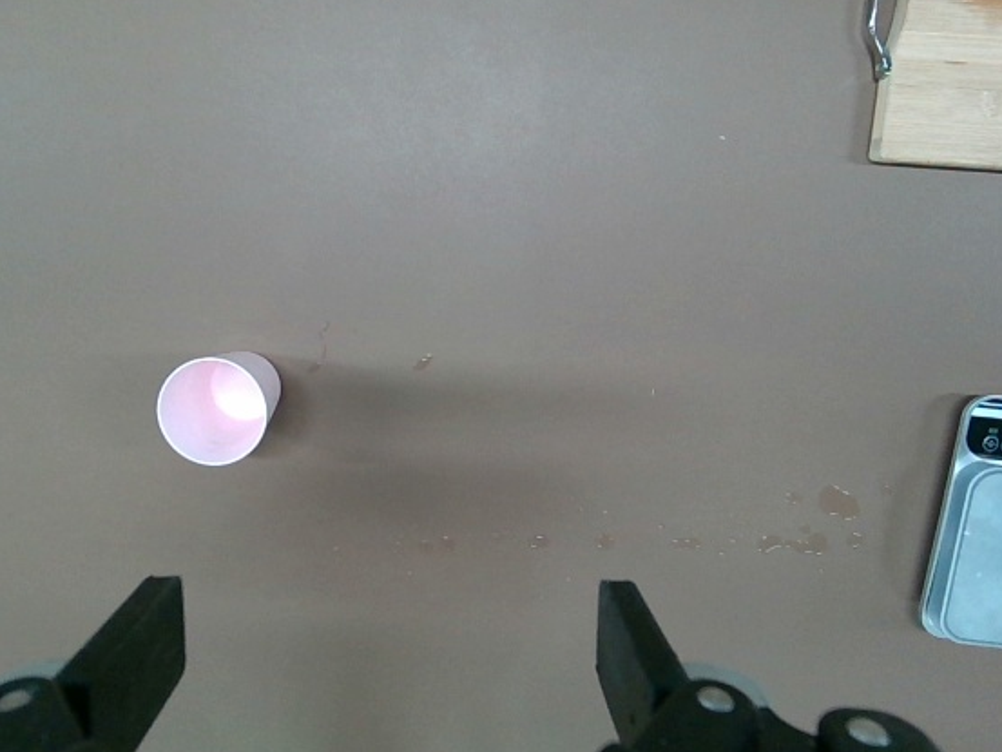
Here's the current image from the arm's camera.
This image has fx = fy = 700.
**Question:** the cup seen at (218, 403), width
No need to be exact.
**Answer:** 0.08 metres

